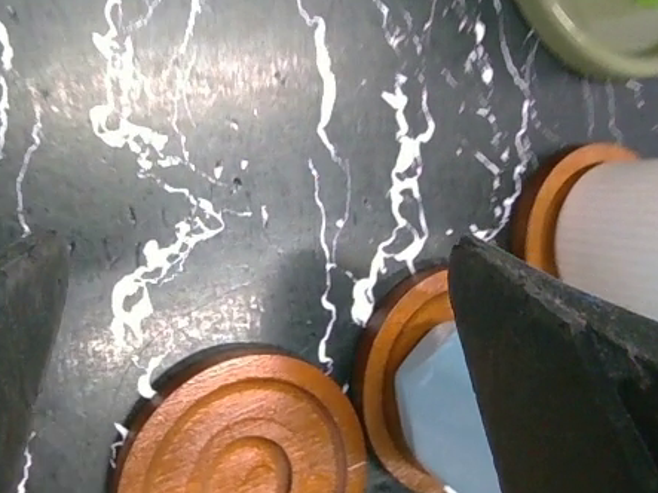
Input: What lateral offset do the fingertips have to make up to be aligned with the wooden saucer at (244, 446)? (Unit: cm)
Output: 0.7 cm to the left.
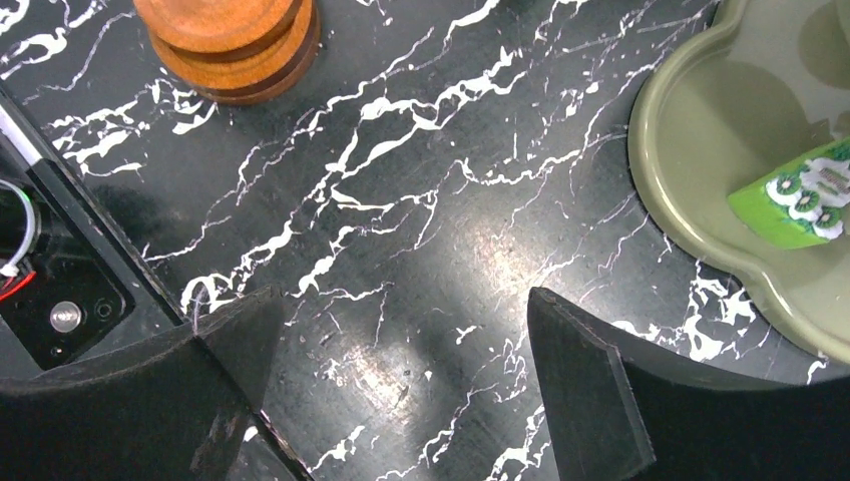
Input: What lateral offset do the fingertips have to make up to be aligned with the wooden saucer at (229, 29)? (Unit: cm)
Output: 11.1 cm to the left.
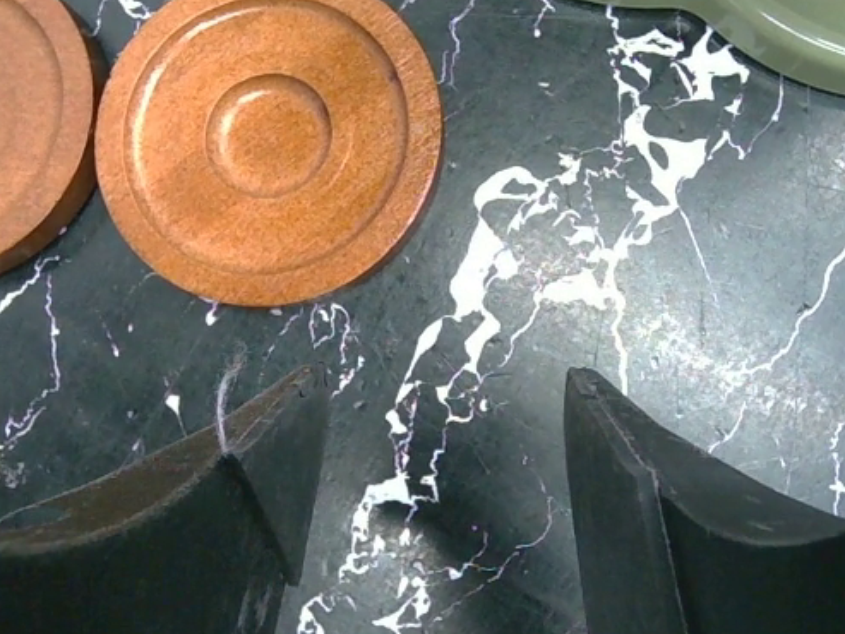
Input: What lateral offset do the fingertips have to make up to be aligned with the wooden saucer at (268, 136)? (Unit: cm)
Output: 5.8 cm to the left.
